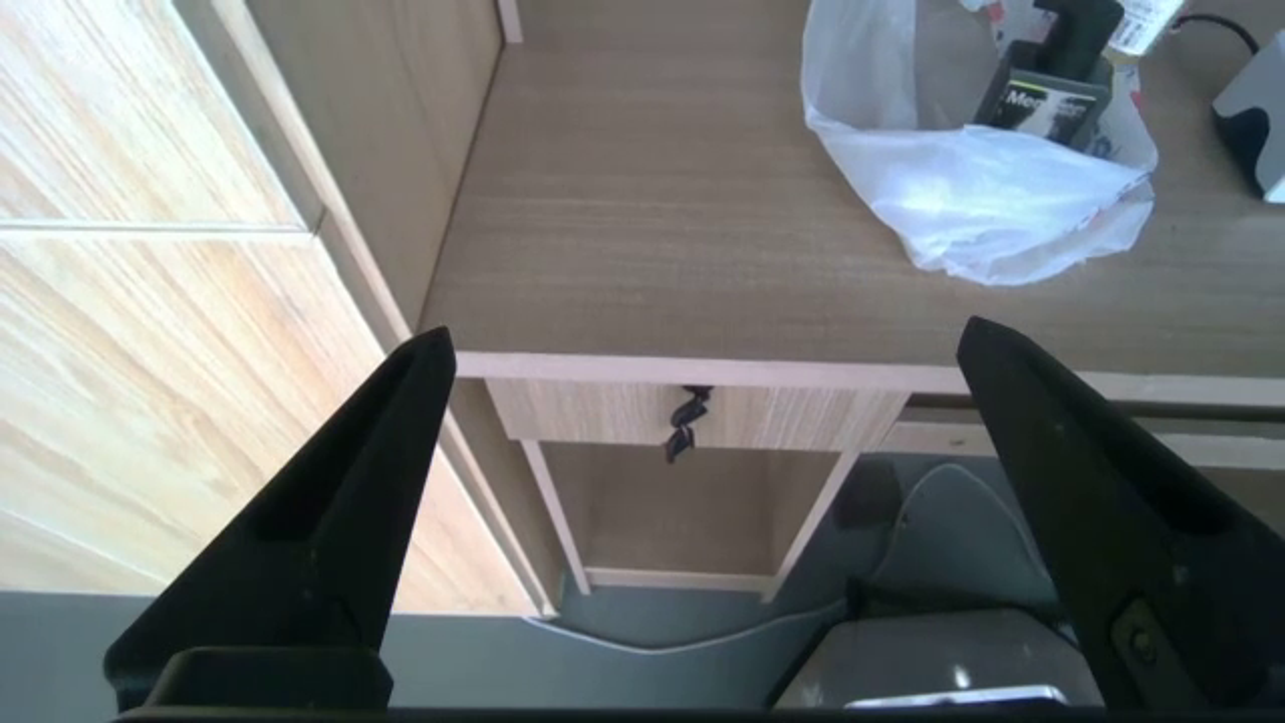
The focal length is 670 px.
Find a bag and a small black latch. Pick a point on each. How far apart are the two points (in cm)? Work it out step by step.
Bag: at (1006, 207), depth ≈ 38.2 cm
Small black latch: at (693, 410), depth ≈ 42.2 cm
Difference in the image plane ≈ 21.4 cm
Depth difference = 42.2 - 38.2 = 4.0 cm
Total distance = sqrt(difference in the image plane^2 + depth difference^2) = sqrt(21.4^2 + 4.0^2) = 21.8 cm
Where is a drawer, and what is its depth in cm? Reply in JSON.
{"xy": [765, 418], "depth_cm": 47.3}
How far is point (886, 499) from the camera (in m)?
1.08
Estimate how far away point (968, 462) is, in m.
1.11
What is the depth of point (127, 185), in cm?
27.1
